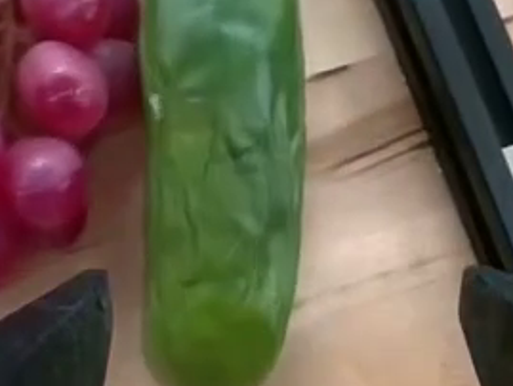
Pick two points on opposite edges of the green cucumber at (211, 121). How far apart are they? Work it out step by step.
True span ≈ 3.4 cm
Endpoints: (145, 123), (303, 120)
Span in pixels = √((303 - 145)² + (123 - 120)²) = 158 px
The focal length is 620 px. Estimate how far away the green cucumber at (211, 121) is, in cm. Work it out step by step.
Depth = focal length · true span / span in pixels = 620 · 3.4 / 158 = 13.3 cm
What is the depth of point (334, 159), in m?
0.165
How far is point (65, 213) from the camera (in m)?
0.131
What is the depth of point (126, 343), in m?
0.153
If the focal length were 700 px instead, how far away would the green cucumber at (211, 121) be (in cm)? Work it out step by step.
Depth = focal length · true span / span in pixels = 700 · 3.4 / 158 = 15.1 cm
